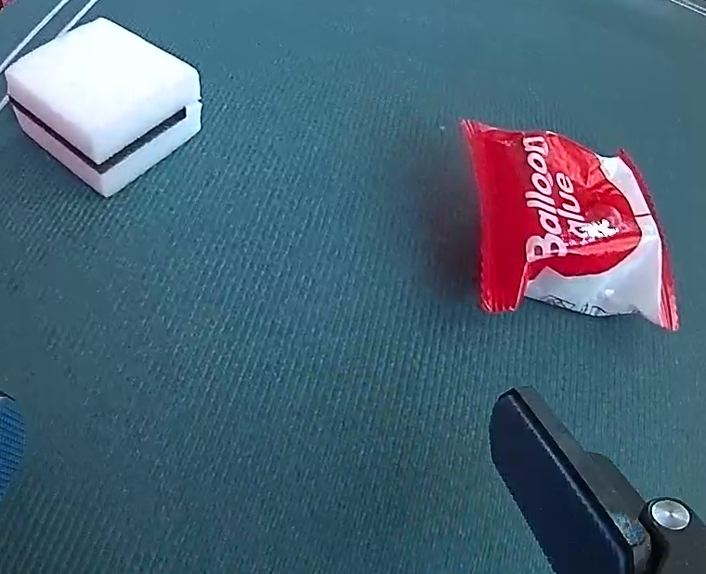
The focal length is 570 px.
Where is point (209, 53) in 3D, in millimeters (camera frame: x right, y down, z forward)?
(-56, -94, 212)

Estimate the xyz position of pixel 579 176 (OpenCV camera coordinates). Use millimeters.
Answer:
(72, -32, 168)

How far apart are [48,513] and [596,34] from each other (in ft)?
1.062

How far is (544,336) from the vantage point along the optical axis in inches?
6.45

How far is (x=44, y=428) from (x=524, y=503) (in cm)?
11.0

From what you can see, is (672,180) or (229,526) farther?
(672,180)

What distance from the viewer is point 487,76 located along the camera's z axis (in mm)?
231

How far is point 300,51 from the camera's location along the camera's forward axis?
8.69 inches

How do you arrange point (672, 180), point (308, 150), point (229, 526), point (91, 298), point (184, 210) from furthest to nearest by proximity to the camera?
1. point (672, 180)
2. point (308, 150)
3. point (184, 210)
4. point (91, 298)
5. point (229, 526)

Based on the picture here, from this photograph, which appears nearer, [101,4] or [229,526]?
[229,526]

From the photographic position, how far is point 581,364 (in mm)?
161

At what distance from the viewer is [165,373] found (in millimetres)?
138

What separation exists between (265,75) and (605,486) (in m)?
0.185

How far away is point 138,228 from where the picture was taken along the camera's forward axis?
0.526 feet

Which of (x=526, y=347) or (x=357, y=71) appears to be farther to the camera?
(x=357, y=71)

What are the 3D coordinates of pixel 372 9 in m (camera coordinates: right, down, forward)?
(0.013, -0.129, 0.247)

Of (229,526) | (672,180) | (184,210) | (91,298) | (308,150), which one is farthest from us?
(672,180)

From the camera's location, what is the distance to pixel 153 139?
16.4 cm

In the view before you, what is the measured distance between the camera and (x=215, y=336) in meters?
0.147

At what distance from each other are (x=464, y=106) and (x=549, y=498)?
16.5cm

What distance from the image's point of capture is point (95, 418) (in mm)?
128

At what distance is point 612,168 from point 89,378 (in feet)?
0.555

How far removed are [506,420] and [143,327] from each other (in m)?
0.094
